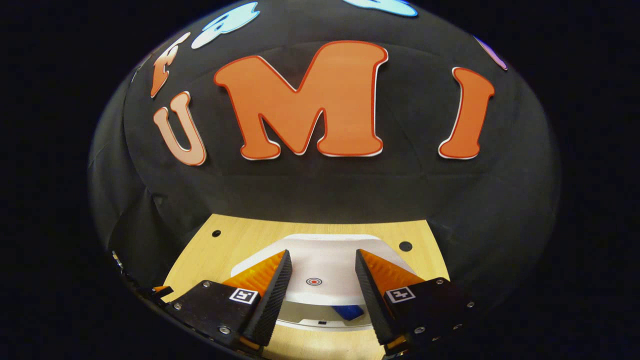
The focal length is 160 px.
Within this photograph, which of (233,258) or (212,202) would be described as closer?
(233,258)

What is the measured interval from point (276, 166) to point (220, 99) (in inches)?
9.45

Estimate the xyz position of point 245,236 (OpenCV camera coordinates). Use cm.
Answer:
(-31.4, 24.4, 58.2)

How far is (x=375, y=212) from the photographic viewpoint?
20.11 inches

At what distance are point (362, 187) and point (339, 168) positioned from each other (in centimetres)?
9.5

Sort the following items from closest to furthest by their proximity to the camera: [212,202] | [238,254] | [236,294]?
1. [236,294]
2. [238,254]
3. [212,202]

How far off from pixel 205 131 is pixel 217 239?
519 mm

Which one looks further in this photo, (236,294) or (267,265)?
(267,265)

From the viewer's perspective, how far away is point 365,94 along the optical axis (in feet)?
0.781

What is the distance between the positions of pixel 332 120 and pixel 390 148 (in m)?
0.142

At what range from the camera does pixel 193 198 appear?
59.8 centimetres

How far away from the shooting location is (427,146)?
29.7cm

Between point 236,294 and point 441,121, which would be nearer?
point 236,294

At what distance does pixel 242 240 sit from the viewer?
564 mm

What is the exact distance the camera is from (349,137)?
0.305 meters

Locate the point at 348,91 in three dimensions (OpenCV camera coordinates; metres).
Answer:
(0.050, -0.189, 0.237)

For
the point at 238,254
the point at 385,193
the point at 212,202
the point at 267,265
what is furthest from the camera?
the point at 212,202

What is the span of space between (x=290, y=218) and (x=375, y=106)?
1.692 feet

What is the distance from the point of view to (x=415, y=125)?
267mm

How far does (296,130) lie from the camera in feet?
1.007

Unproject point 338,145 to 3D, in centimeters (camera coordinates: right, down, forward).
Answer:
(3.7, -9.2, 32.1)

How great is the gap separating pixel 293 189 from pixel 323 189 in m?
0.087

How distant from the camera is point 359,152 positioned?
0.328 m
